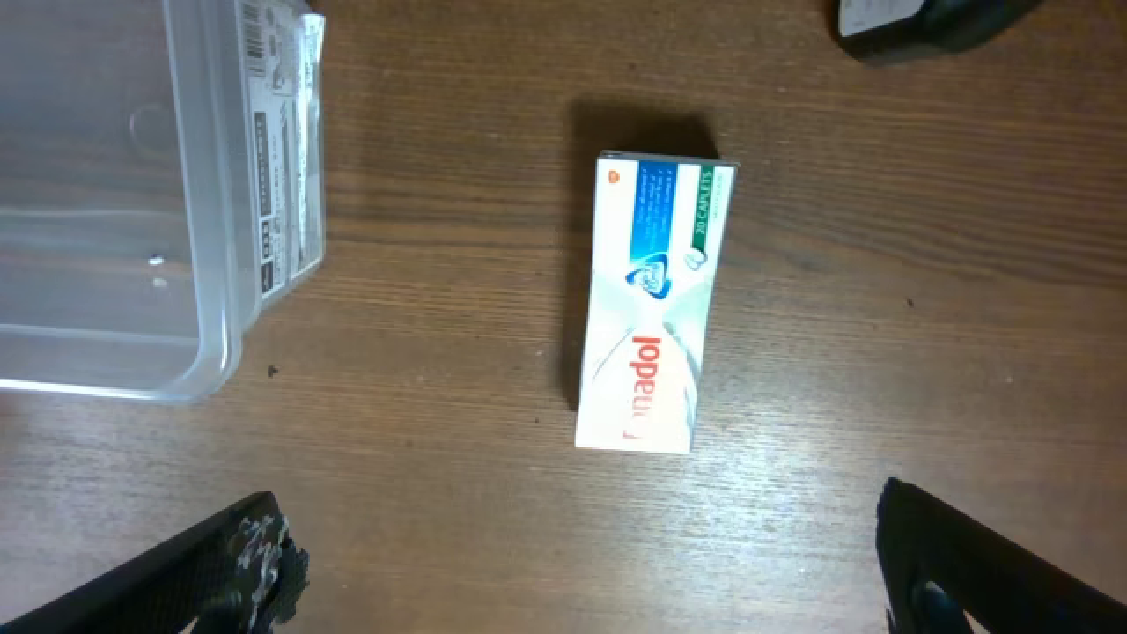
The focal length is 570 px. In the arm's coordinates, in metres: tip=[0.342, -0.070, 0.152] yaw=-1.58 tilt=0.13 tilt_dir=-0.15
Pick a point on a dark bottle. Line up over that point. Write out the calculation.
Dark bottle: pixel (893, 32)
Spot straight below the gripper: (553, 285)
Offset right in the image ≈ 0.110 m
Offset up in the image ≈ 0.096 m
Image right, in the arm's axes = (cos(yaw), sin(yaw)) = (cos(-1.58), sin(-1.58)) = (-0.009, -1.000)
Image up, in the arm's axes = (-sin(yaw), cos(yaw)) = (1.000, -0.009)
Move = offset right × image right + offset up × image up = 0.110 × (-0.009, -1.000) + 0.096 × (1.000, -0.009) = (0.095, -0.111) m
New position = tip + move = (0.342, -0.070) + (0.095, -0.111) = (0.437, -0.181) m
Length of the move = √(0.095² + (-0.111)²) = 0.146 m
Lined up before moving (within 0.02 m)? 0.146 ≥ 0.02, so no
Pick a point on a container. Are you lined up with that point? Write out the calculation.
Container: pixel (162, 191)
Spot straight below the gripper: (553, 285)
Offset right in the image ≈ -0.164 m
Offset up in the image ≈ 0.040 m
Image right, in the arm's axes = (cos(yaw), sin(yaw)) = (cos(-1.58), sin(-1.58)) = (-0.009, -1.000)
Image up, in the arm's axes = (-sin(yaw), cos(yaw)) = (1.000, -0.009)
Move = offset right × image right + offset up × image up = -0.164 × (-0.009, -1.000) + 0.040 × (1.000, -0.009) = (0.041, 0.164) m
New position = tip + move = (0.342, -0.070) + (0.041, 0.164) = (0.383, 0.094) m
Length of the move = √(0.041² + 0.164²) = 0.169 m
Lined up (within 0.02 m)? 0.169 ≥ 0.02, so no
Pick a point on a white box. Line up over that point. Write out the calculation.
White box: pixel (662, 194)
Spot straight below the gripper: (553, 285)
Offset right in the image ≈ 0.040 m
Offset up in the image ≈ 0.042 m
Image right, in the arm's axes = (cos(yaw), sin(yaw)) = (cos(-1.58), sin(-1.58)) = (-0.009, -1.000)
Image up, in the arm's axes = (-sin(yaw), cos(yaw)) = (1.000, -0.009)
Move = offset right × image right + offset up × image up = 0.040 × (-0.009, -1.000) + 0.042 × (1.000, -0.009) = (0.042, -0.040) m
New position = tip + move = (0.342, -0.070) + (0.042, -0.040) = (0.384, -0.110) m
Length of the move = √(0.042² + (-0.040)²) = 0.058 m
Lined up before moving (within 0.02 m)? 0.058 ≥ 0.02, so no
